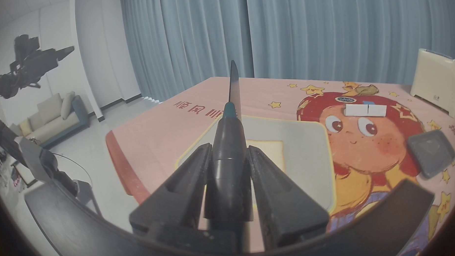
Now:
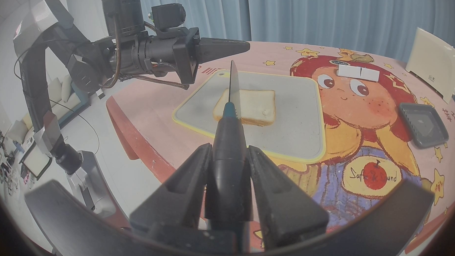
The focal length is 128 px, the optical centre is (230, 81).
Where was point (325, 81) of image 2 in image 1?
[333, 124]
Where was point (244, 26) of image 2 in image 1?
[246, 59]
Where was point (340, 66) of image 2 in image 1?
[347, 105]
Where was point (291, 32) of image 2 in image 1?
[293, 68]
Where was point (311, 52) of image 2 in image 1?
[316, 89]
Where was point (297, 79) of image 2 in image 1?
[304, 124]
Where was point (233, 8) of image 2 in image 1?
[235, 42]
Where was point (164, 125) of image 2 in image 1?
[167, 176]
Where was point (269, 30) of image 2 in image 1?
[271, 66]
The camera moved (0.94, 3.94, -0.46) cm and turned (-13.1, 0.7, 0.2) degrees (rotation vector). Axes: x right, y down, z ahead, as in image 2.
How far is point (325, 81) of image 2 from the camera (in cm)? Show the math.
Match in image 1: (333, 124)
Lens distortion: too large to triangulate
Estimated depth: about 24.9 cm
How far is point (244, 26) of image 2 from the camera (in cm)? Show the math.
Match in image 1: (246, 59)
Lens distortion: small
Without the rotation = (246, 59) rotated by (13.1, -0.7, -0.2) degrees = (245, 27)
Disparity in x = 245 - 244 = 1 px, too small to triangulate
Estimated depth: about 103.9 cm
